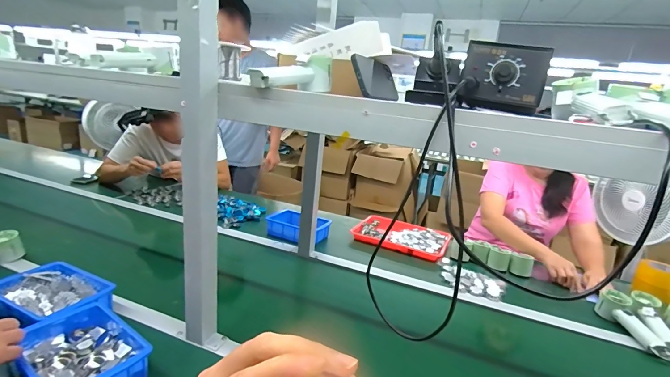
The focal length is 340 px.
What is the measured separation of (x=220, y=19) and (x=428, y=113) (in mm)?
1820

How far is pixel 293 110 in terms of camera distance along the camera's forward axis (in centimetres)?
54.0

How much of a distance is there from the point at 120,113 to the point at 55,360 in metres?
2.039

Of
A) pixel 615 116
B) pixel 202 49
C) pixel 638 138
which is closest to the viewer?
pixel 638 138

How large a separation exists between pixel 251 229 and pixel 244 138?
3.570 ft

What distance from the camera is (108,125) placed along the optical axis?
7.496 ft

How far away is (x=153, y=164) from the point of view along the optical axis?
1540 millimetres

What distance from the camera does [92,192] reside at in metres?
1.693

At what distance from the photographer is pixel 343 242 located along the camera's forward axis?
1337mm

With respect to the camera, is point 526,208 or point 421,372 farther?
point 526,208

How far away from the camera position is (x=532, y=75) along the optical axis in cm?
45.8

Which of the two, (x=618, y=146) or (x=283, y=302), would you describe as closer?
(x=618, y=146)

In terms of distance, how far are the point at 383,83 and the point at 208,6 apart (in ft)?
1.047

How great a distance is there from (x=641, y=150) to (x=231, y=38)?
212.2 cm

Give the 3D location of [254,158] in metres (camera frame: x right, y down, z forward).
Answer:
(-0.564, -0.208, 2.401)

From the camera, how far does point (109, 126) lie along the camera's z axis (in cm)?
230.4

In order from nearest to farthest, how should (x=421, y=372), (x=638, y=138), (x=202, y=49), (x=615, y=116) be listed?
1. (x=638, y=138)
2. (x=615, y=116)
3. (x=202, y=49)
4. (x=421, y=372)

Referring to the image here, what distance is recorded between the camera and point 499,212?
1279 millimetres

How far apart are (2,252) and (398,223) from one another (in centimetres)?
121.0

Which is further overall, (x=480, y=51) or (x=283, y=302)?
(x=283, y=302)

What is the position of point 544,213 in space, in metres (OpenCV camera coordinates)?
(0.843, 0.104, 1.329)

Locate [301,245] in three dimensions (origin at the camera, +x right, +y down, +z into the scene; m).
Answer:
(-0.104, 0.181, 1.077)

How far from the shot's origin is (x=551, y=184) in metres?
1.313
